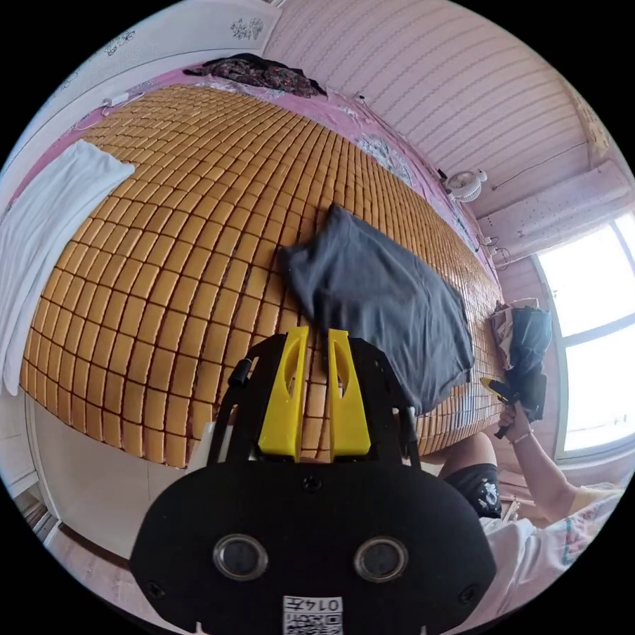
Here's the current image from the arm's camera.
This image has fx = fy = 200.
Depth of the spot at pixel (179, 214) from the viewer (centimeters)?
19.2
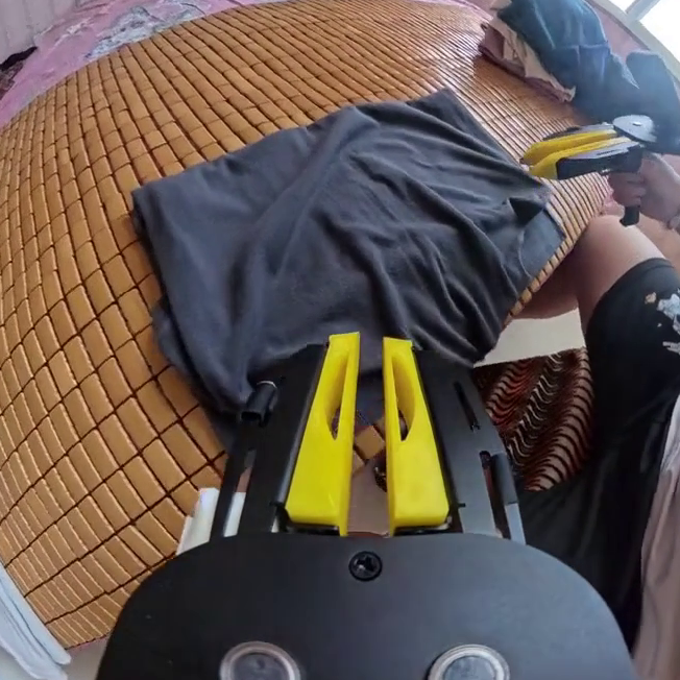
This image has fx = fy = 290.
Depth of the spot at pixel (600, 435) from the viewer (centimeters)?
25.7
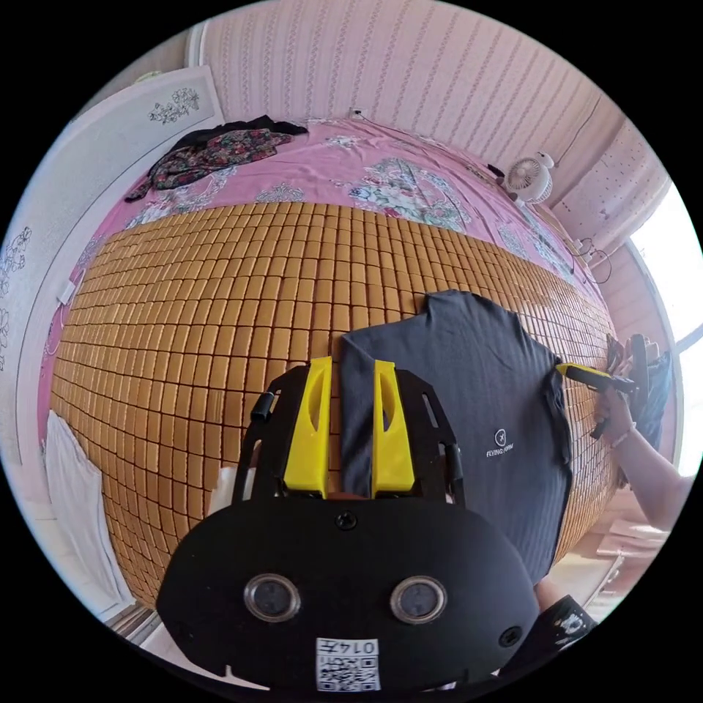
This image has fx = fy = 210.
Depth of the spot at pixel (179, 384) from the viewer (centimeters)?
19.7
